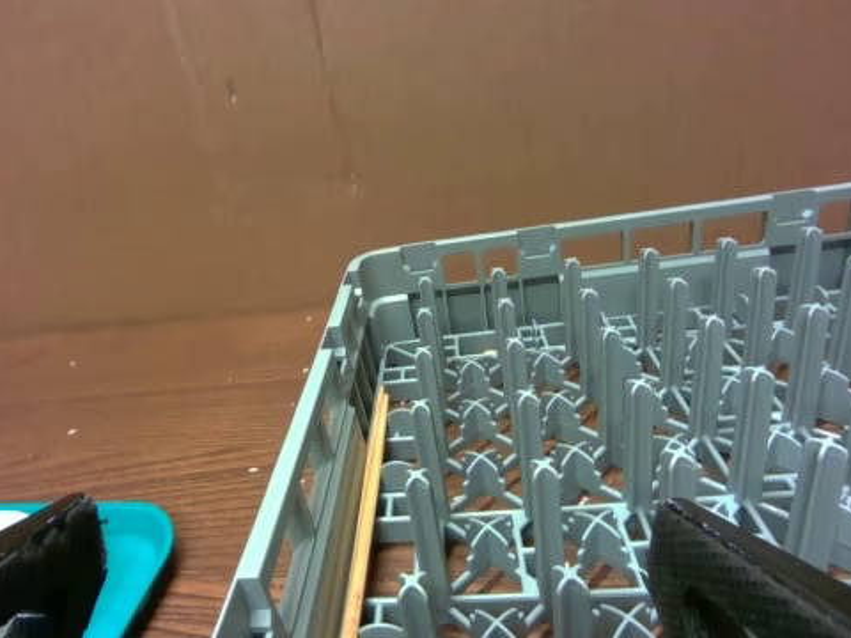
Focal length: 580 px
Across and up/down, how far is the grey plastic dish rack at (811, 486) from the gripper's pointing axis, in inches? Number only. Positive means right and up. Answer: (7.1, -3.6)
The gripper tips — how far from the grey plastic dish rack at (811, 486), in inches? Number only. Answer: 9.1
